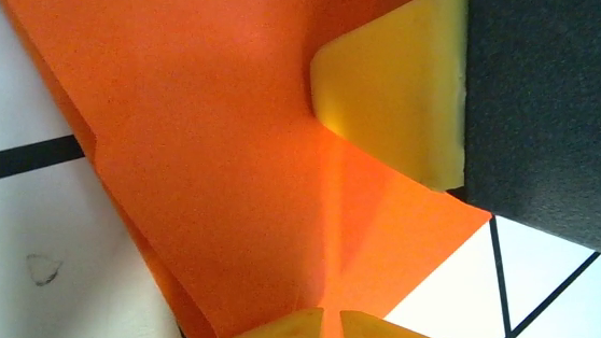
**In this photo, with respect to the small scuff at [42, 267], does the orange paper at [173, 46] appear left or right?**
right

**Going by the picture alone, is the orange paper at [173, 46] up or down from the small scuff at [42, 267]? One word.**
up

